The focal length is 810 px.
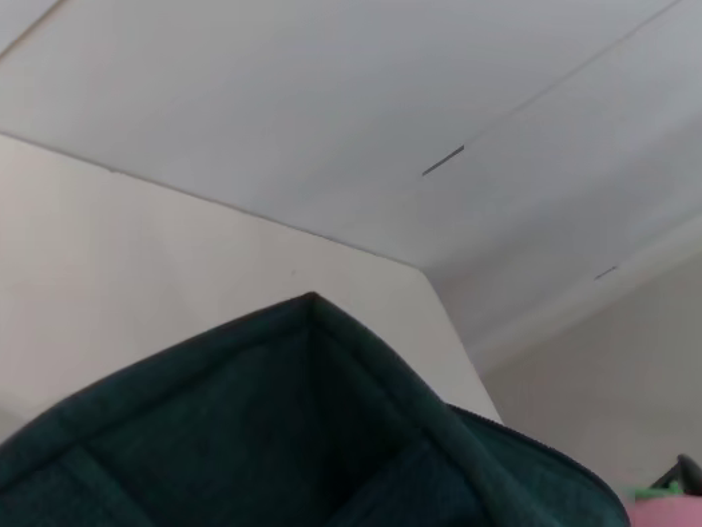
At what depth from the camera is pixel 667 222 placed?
1.260 metres

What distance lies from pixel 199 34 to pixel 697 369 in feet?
4.767

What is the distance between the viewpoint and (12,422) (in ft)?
1.139

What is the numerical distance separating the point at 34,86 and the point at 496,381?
1477 mm

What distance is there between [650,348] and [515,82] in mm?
1180

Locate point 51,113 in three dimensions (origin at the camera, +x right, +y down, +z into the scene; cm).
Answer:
(-15.8, -8.0, 44.0)

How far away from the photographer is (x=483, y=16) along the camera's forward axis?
523mm

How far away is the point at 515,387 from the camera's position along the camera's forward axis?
5.779ft

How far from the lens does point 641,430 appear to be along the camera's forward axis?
1656mm

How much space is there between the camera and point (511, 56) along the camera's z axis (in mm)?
584

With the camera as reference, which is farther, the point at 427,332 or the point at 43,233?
the point at 427,332

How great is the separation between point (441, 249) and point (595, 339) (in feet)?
2.953

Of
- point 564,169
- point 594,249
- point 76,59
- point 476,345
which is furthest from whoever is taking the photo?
point 476,345

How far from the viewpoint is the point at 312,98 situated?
1.731 ft

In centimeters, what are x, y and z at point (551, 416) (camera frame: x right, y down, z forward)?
(42.8, 32.8, 172.8)

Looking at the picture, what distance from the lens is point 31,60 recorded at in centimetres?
40.1

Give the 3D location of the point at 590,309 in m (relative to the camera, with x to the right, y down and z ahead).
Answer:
(0.485, 0.094, 1.644)

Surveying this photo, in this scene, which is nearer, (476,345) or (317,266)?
(317,266)

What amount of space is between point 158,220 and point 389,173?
0.220 meters

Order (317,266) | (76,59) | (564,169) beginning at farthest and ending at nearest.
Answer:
(564,169) → (317,266) → (76,59)

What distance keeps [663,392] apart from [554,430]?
0.237 metres

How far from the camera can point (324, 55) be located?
491 millimetres
